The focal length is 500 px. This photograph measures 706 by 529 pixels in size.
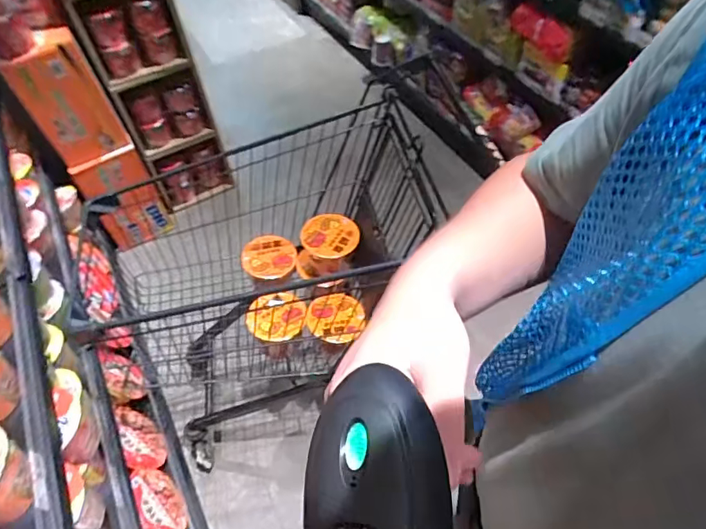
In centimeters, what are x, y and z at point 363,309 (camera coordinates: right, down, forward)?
(2.3, 10.0, 110.1)

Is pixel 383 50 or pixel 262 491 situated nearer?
pixel 262 491

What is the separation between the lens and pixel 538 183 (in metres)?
0.388

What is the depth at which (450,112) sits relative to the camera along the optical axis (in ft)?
6.207

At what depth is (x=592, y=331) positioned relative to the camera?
10.54 inches

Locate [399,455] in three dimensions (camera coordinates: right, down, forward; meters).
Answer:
(0.019, 0.080, 0.209)

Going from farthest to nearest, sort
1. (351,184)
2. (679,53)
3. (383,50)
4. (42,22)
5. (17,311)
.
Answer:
(383,50) > (42,22) > (351,184) > (17,311) > (679,53)

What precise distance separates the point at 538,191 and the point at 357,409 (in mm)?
250

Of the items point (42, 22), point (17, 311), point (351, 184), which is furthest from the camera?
point (42, 22)

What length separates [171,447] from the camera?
1.377 metres

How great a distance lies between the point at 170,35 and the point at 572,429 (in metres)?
1.645

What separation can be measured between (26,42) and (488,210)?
147.1 centimetres

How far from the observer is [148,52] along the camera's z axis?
62.19 inches

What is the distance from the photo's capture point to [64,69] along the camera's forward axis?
138.7 centimetres

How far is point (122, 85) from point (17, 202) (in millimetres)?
474

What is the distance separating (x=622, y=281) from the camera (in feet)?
0.822

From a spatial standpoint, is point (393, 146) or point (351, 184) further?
point (351, 184)

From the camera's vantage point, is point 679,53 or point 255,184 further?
point 255,184

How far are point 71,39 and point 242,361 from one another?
1.076 meters

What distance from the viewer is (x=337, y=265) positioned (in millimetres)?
1131

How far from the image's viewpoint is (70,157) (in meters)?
1.568

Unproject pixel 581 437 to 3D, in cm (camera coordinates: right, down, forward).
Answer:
(12.6, 9.6, 27.6)

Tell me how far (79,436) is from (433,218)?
0.761 metres
